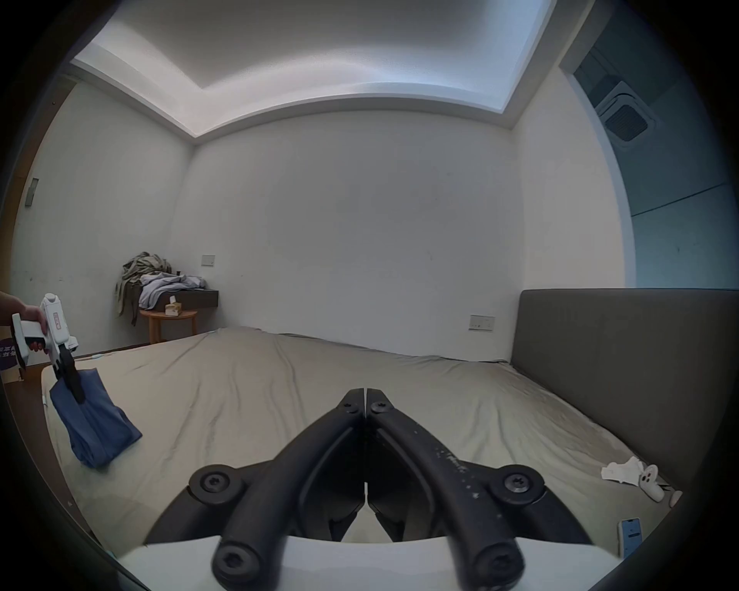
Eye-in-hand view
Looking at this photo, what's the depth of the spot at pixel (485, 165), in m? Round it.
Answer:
1.28
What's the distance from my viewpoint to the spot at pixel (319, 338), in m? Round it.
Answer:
1.46
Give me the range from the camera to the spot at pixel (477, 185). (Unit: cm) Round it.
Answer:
130
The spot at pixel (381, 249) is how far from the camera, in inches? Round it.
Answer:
55
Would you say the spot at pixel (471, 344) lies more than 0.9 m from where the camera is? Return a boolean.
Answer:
True
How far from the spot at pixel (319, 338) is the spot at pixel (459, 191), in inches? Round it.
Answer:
55
